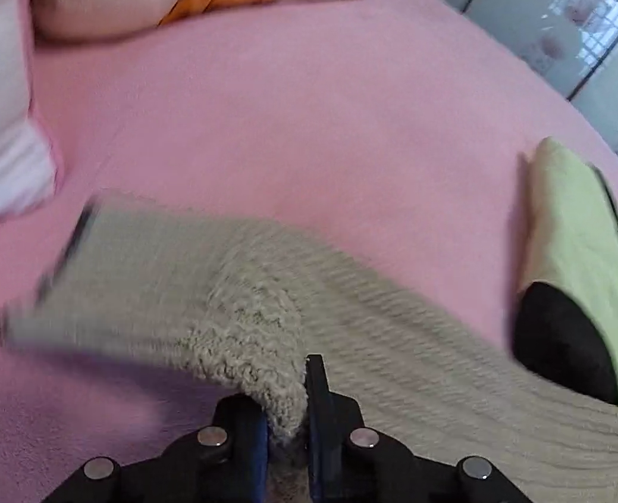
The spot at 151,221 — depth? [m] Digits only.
0.149

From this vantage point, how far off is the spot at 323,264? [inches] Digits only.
7.0

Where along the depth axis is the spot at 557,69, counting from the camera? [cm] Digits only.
139.3

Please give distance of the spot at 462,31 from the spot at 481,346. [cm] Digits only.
96.9

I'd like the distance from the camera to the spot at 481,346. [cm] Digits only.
19.3

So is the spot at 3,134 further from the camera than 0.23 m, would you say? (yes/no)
no

